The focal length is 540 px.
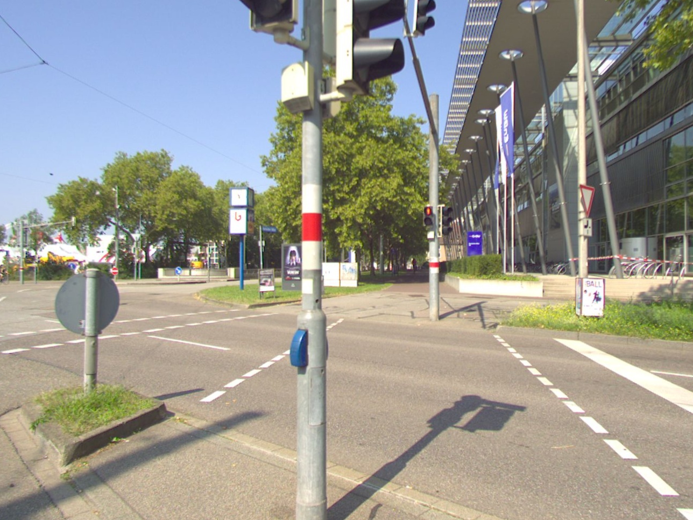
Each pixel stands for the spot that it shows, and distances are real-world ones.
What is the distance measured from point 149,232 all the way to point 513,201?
62.2 m

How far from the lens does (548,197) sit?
5465cm

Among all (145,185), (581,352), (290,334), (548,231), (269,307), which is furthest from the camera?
(145,185)

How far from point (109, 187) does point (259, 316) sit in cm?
6252

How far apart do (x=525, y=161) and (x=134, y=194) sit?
2074 inches

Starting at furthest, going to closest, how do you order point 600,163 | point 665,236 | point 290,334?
point 665,236 → point 600,163 → point 290,334

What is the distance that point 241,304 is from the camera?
20.8 m

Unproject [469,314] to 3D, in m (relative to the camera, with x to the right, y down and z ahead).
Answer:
(3.91, 1.68, 16.76)

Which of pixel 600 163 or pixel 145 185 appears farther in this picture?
pixel 145 185

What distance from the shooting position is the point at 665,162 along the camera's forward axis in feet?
106

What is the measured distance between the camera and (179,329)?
535 inches

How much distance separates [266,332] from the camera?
13126 millimetres

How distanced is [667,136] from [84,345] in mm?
33263

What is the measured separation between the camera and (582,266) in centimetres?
1229

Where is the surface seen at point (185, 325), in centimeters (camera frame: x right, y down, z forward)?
(-428, 171, 1473)

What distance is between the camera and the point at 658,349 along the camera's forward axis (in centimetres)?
1011

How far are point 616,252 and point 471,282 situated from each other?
20736 millimetres

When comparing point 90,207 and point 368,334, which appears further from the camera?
point 90,207

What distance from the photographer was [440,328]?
1409 cm

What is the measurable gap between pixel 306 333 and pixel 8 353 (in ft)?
19.4

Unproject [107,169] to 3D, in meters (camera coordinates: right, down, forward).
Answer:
(-32.18, -11.92, 74.88)

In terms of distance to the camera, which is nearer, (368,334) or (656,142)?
(368,334)

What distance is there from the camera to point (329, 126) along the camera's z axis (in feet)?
9.02
